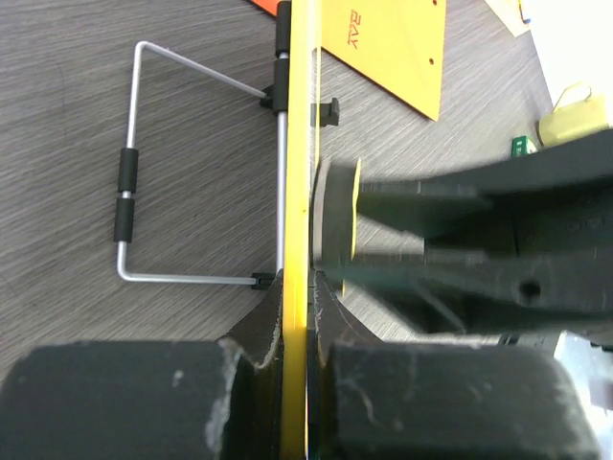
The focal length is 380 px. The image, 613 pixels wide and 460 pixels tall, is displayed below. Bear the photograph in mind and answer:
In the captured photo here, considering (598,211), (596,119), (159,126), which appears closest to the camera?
(598,211)

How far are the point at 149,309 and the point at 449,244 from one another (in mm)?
182

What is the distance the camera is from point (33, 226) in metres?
0.199

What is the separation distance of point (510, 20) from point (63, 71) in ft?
2.596

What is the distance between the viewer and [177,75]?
0.867 feet

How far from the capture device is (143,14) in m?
0.253

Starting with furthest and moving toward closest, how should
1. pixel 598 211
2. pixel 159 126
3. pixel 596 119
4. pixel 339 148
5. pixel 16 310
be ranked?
pixel 596 119
pixel 339 148
pixel 159 126
pixel 16 310
pixel 598 211

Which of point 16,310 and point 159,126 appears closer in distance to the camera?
point 16,310

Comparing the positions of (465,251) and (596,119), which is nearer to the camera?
(465,251)

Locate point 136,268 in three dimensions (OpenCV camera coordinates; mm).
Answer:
(-106, 23, 232)

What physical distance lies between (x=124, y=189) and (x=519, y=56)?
2.655 feet

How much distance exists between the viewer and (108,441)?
0.034 meters

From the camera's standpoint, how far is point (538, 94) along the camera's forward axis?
78.8cm

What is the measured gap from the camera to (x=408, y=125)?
449mm

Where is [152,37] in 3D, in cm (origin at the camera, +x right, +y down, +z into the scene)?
(-10.6, -13.3, 25.6)

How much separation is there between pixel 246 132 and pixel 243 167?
2.9cm

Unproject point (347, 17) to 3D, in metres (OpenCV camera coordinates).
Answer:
(0.041, -0.222, 0.386)

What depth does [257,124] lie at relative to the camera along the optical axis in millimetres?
304

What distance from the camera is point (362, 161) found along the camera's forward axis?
38.5cm

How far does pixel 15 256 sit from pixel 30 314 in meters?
0.031

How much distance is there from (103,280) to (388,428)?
22.5cm

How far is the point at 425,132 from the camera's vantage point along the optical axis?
1.547 ft

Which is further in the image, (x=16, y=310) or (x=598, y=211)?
(x=16, y=310)
